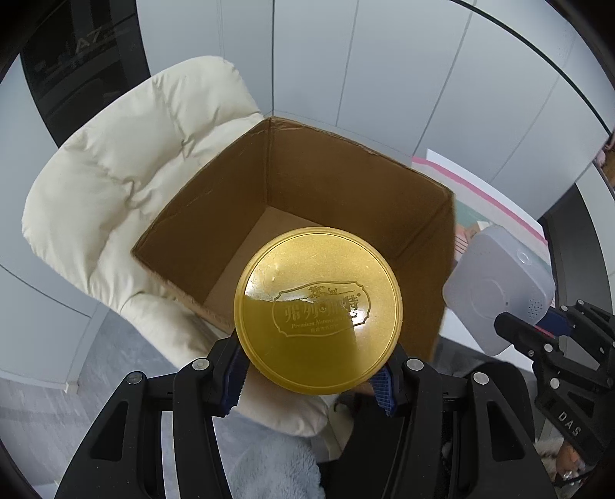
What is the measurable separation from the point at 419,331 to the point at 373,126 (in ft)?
3.978

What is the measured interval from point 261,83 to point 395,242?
1.211m

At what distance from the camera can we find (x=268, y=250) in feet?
0.253

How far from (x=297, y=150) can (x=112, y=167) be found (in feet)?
1.022

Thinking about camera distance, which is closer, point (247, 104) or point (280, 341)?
point (280, 341)

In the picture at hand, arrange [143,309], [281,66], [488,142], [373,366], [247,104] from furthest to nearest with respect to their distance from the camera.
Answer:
[281,66], [488,142], [247,104], [143,309], [373,366]

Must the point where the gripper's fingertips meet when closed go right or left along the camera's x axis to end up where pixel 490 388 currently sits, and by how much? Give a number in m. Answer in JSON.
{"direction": "right", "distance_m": 0.065}

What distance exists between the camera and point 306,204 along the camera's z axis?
0.443 metres

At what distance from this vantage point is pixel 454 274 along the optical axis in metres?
0.159

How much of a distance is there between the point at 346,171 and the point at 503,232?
25.4 cm

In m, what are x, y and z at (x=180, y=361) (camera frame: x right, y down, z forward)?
(-0.155, 0.126, 0.244)

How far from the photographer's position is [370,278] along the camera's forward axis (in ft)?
0.254

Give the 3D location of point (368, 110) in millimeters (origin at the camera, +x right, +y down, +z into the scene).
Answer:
(327, -784, 1032)

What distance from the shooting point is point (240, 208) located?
0.383 m

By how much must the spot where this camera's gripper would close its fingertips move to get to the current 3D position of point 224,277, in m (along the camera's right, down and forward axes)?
(-0.147, -0.003, 0.280)

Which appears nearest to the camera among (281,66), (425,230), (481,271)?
(481,271)

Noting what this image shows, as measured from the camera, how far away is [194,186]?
0.808ft

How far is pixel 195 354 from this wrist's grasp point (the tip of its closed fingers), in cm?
19.9

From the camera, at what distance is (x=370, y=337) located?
72 millimetres

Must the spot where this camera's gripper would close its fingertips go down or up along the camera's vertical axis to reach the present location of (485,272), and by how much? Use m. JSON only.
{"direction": "up", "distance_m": 0.026}

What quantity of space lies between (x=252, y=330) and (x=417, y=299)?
25.7cm

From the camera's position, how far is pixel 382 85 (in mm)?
869

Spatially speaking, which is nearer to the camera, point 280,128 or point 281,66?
point 280,128

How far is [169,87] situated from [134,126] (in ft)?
0.343

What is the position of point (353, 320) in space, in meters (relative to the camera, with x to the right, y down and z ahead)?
(0.015, 0.020, 0.073)

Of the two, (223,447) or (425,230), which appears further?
(223,447)

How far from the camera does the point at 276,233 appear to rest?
0.461m
